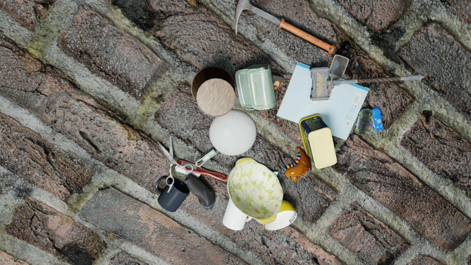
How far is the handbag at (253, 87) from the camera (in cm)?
97.1
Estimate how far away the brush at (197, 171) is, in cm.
107.6
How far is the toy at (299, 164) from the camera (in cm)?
110.0
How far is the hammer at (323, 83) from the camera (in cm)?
99.5
